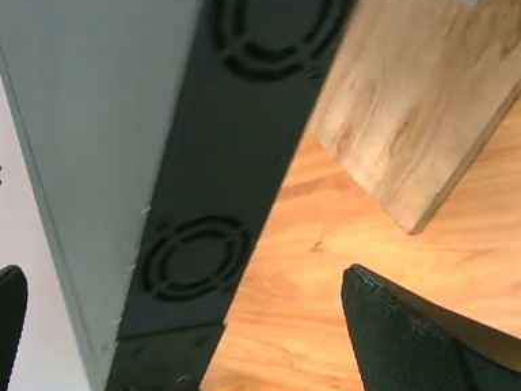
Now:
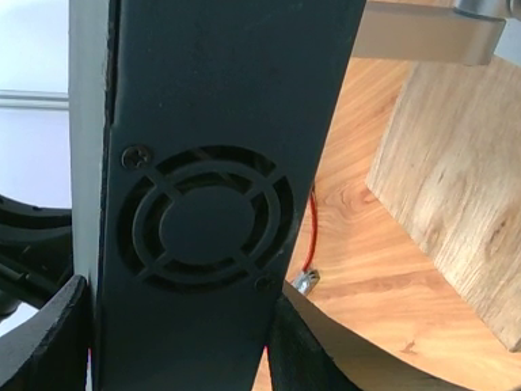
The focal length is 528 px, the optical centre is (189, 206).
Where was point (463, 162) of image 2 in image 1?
[372, 71]
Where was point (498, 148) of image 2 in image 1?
[404, 57]
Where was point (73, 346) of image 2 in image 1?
on the gripper
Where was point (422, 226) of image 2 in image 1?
[332, 133]
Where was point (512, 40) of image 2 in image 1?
out of view
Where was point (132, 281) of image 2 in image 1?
[216, 56]
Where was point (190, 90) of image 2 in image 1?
out of view
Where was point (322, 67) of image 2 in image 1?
moved
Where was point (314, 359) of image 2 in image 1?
on the gripper
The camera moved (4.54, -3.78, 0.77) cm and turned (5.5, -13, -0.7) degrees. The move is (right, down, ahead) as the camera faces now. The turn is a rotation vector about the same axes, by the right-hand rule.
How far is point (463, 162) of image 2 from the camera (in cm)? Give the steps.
In image 1: (372, 71)
Lens distortion: small
With the camera's turn undone = (372, 71) rotated by (-5.5, 13, 0.7) degrees = (516, 115)
Parallax in x = 516 - 463 = 53 px
Pixels from centre = 516 - 189 = 327 px
Depth = (focal length × move right - pixels from centre × move ahead) / parallax = (528 × 4.54 - 327 × 0.77) / 53 = (2397.12 - 251.79) / 53 = 2145.33 / 53 = 40.5 cm
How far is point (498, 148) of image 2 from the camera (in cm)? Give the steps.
In image 1: (404, 57)
Lens distortion: small
With the camera's turn undone = (404, 57) rotated by (-5.5, 13, 0.7) degrees = (555, 99)
Parallax in x = 555 - 498 = 57 px
Pixels from centre = 555 - 189 = 366 px
Depth = (focal length × move right - pixels from centre × move ahead) / parallax = (528 × 4.54 - 366 × 0.77) / 57 = (2397.12 - 281.82) / 57 = 2115.3 / 57 = 37.1 cm
